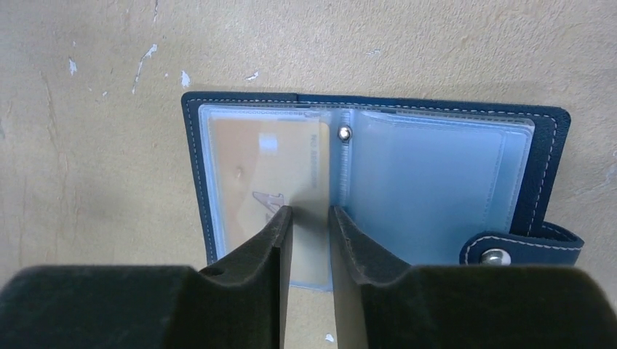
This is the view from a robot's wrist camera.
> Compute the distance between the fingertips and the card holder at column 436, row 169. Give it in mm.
Roughly 59 mm
